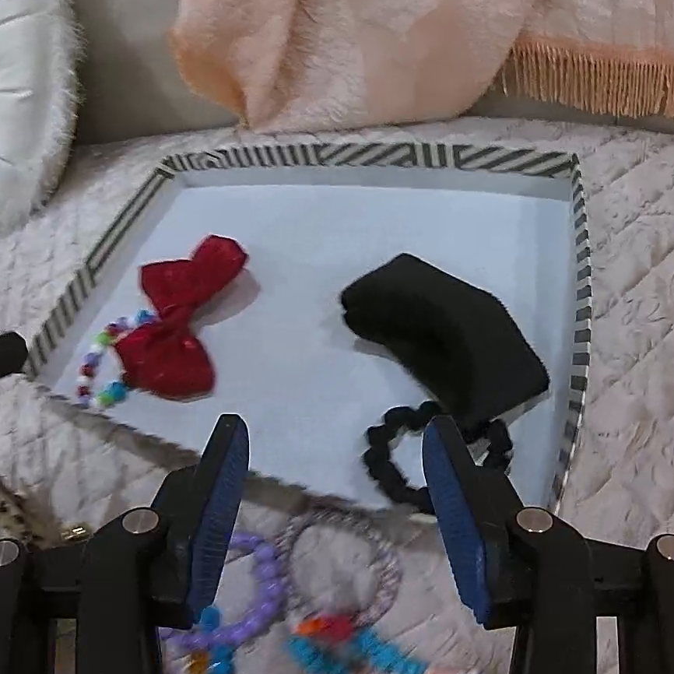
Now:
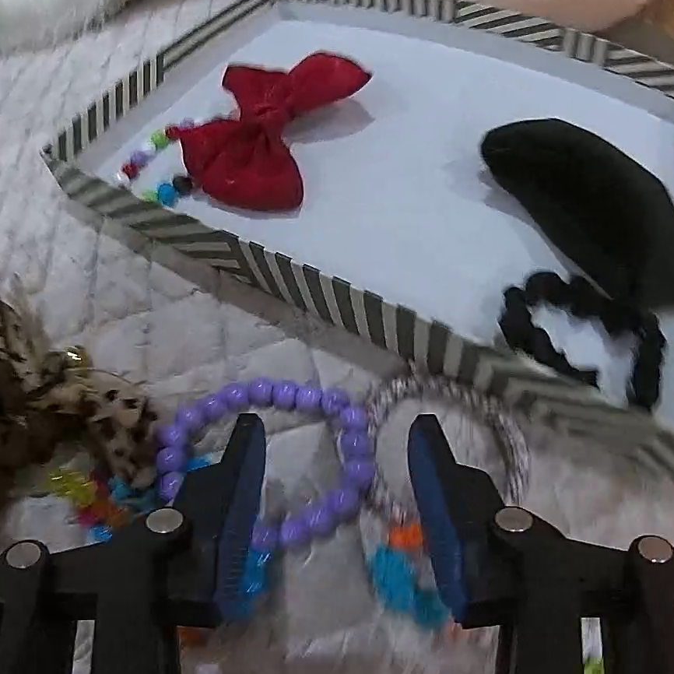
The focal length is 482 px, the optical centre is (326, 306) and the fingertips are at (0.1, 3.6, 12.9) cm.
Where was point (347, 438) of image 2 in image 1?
[261, 568]
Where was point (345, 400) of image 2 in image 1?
[260, 538]
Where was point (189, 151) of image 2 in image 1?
[124, 355]
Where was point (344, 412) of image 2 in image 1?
[258, 548]
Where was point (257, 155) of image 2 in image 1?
[174, 349]
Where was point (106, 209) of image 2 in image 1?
[77, 411]
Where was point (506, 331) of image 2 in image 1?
[370, 467]
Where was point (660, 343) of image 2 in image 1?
[505, 448]
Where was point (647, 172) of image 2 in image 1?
[485, 292]
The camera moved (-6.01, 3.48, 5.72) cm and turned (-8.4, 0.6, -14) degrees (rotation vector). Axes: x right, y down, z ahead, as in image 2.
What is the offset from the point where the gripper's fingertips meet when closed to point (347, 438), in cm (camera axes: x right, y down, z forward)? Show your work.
Match in image 1: (261, 568)
Lens distortion: too large to triangulate
Estimated depth ≈ 14.5 cm
Right of the camera = (x - centre x) * depth / focal length = (347 - 326) * 14.5 / 482 = 0.6 cm
Down from the camera = (y - centre y) * depth / focal length = (438 - 306) * 14.5 / 482 = 4.0 cm
From the fingertips = (right, down, depth) - fingertips = (0.6, 4.0, 14.5) - (0.1, 3.6, 12.9) = (0.5, 0.4, 1.6) cm
Between the fingers? maybe
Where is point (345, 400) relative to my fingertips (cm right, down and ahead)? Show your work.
Match in image 1: (260, 538)
Lens distortion: too large to triangulate
Estimated depth ≈ 15.5 cm
Right of the camera = (x - centre x) * depth / focal length = (345 - 326) * 15.5 / 482 = 0.6 cm
Down from the camera = (y - centre y) * depth / focal length = (400 - 306) * 15.5 / 482 = 3.0 cm
From the fingertips = (right, down, depth) - fingertips = (0.6, 3.0, 15.5) - (0.1, 3.6, 12.9) = (0.5, -0.6, 2.6) cm
Between the fingers? no
